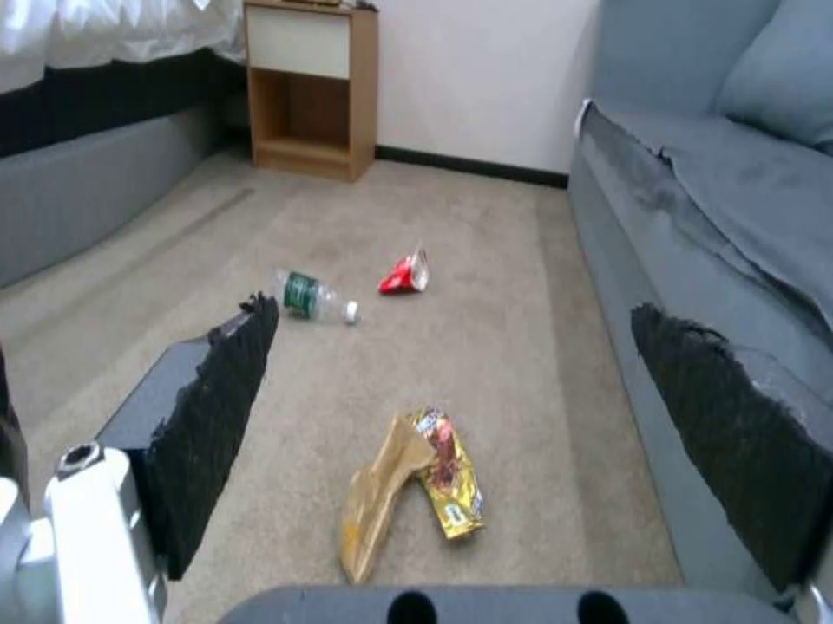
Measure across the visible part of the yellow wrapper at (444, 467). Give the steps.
Physical span ≈ 18.3 cm
Edge pixels: (418, 410), (472, 530)
Span in pixels = sqrt((472 - 418)^2 + (530 - 410)^2) = 132 px
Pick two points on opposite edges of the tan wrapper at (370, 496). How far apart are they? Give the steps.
Physical span ≈ 5.8 cm
Edge pixels: (349, 485), (392, 508)
Span in pixels = sqrt((392 - 349)^2 + (508 - 485)^2) = 49 px
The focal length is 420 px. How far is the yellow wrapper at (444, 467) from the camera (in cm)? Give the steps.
Distance = focal length * physical span / span in pixels = 420 * 18.3 / 132 = 58.2 cm
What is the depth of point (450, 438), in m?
0.625
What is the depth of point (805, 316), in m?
0.366
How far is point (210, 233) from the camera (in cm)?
113.6
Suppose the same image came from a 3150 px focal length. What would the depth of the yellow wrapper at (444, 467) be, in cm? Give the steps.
Distance = focal length * physical span / span in pixels = 3150 * 18.3 / 132 = 436.7 cm
